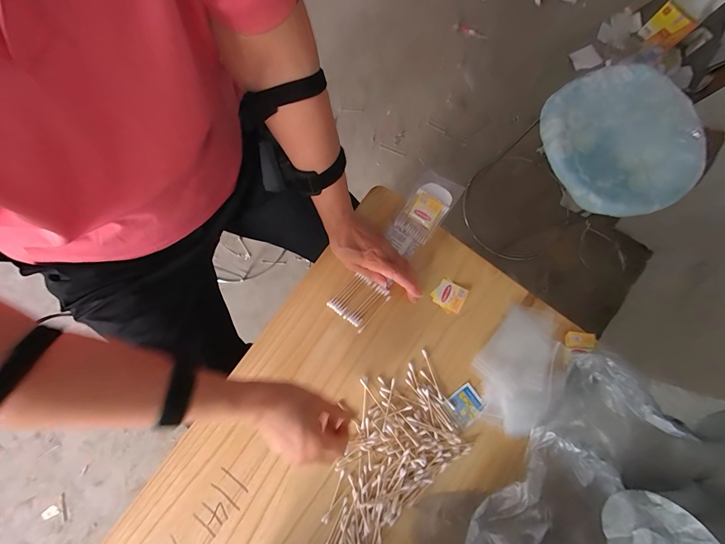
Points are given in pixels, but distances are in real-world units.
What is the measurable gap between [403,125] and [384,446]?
94.3 cm

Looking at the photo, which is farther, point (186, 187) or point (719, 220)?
point (719, 220)

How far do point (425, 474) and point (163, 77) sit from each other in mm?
514

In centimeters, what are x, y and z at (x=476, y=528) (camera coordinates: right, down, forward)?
(14.7, 33.2, 40.7)

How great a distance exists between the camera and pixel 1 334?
22.6 cm

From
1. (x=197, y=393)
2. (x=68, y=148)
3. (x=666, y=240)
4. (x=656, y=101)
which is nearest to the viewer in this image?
(x=68, y=148)

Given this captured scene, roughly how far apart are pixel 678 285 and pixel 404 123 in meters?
0.971

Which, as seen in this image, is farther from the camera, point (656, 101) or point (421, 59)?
point (421, 59)

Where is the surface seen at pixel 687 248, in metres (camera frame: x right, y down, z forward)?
(0.945, -0.068, 0.914)

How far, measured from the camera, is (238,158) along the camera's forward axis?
1.404 ft

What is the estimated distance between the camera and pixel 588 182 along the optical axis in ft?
1.931

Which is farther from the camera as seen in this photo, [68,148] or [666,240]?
[666,240]

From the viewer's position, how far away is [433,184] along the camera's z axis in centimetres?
48.8

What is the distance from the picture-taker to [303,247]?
531mm

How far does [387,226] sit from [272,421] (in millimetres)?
305

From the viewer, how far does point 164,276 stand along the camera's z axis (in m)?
0.426

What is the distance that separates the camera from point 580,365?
1.399 feet

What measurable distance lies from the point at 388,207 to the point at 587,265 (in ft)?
2.705

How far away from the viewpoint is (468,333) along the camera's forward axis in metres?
0.491

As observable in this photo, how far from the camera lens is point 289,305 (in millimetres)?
461

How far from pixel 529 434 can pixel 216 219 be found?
53.1 cm

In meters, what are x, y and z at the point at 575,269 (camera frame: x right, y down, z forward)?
(0.684, -0.009, 1.010)

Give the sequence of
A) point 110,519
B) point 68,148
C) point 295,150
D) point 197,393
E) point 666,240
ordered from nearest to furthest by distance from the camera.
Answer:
point 68,148
point 197,393
point 295,150
point 110,519
point 666,240
